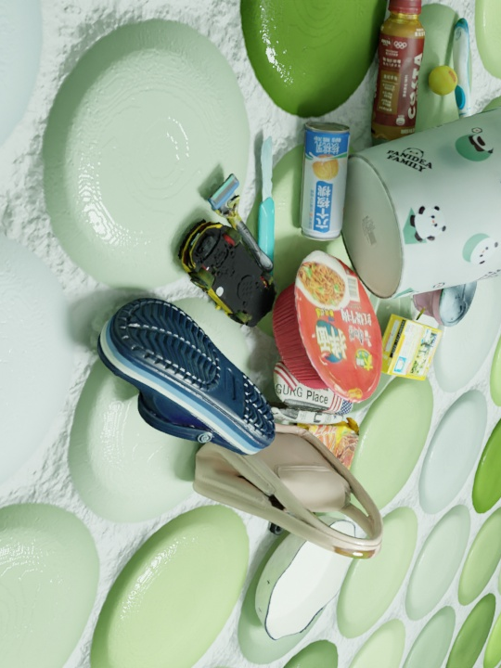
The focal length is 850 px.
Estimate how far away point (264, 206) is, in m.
0.99
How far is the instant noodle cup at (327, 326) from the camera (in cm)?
106.4
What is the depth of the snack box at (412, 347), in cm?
131.1
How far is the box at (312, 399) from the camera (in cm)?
111.5
